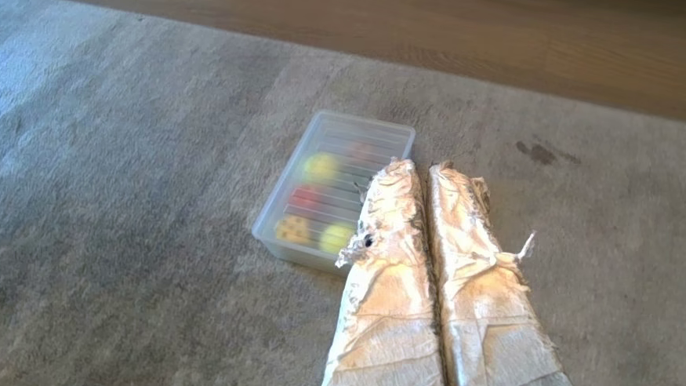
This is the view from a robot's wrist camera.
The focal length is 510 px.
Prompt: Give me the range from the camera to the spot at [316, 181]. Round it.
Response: 84 cm

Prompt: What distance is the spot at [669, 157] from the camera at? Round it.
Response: 85 cm

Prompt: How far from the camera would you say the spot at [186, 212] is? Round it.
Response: 90 cm

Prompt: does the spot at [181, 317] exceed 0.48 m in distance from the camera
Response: yes

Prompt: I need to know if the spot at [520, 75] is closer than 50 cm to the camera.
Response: no

